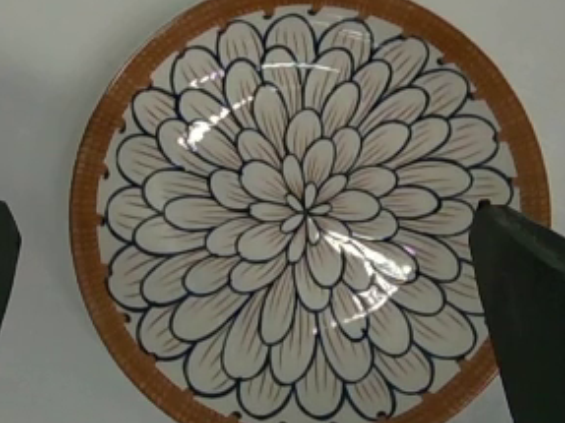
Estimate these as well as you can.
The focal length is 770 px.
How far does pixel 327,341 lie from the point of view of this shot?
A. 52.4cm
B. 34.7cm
B

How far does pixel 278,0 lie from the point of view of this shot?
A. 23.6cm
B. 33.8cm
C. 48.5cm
B

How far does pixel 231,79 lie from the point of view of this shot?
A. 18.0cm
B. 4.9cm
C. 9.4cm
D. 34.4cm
D

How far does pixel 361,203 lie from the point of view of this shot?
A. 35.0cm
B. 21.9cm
A

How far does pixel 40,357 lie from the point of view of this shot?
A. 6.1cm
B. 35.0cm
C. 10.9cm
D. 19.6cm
B

